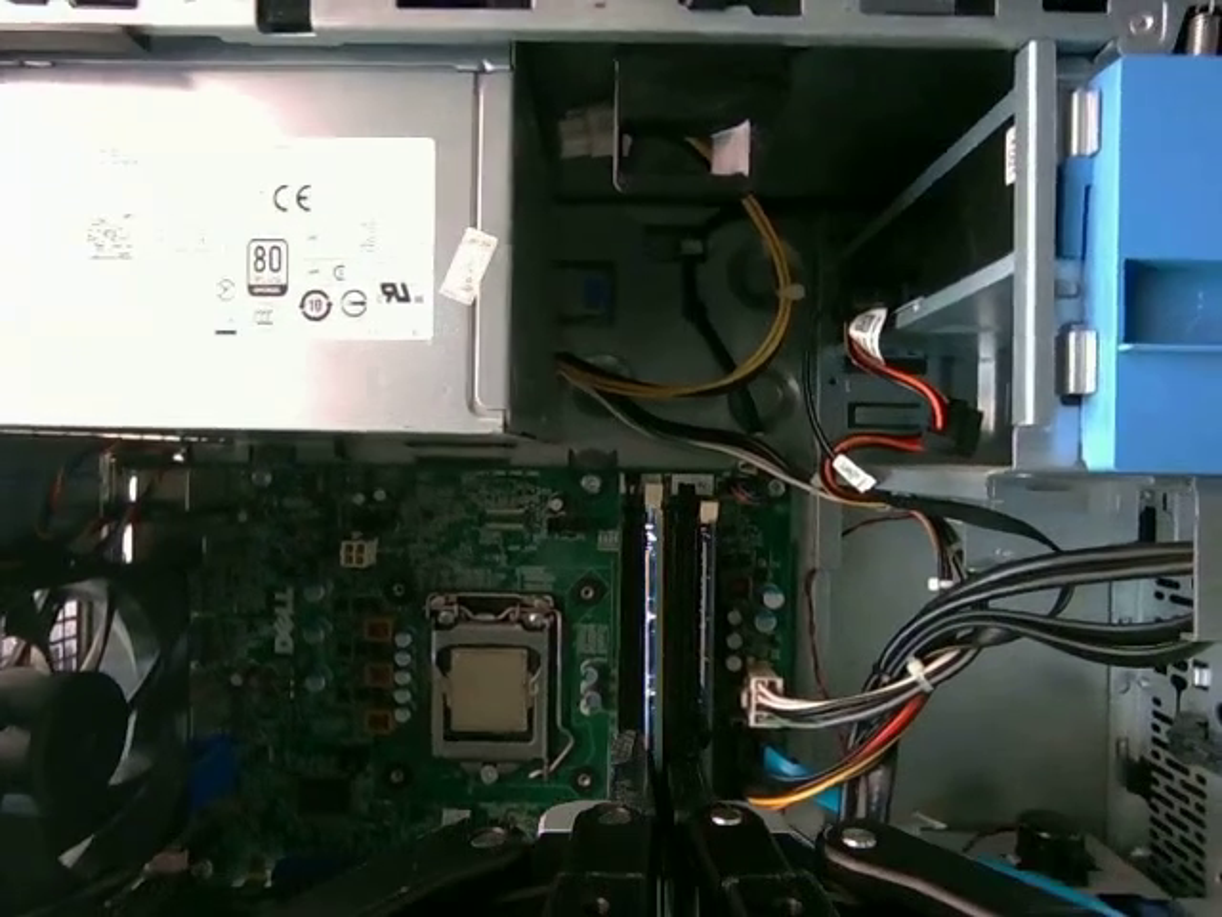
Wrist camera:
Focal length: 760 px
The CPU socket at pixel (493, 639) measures 4.6cm across.
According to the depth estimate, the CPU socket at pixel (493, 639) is 29.5cm from the camera.
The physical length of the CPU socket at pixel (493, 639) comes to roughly 6.5cm.
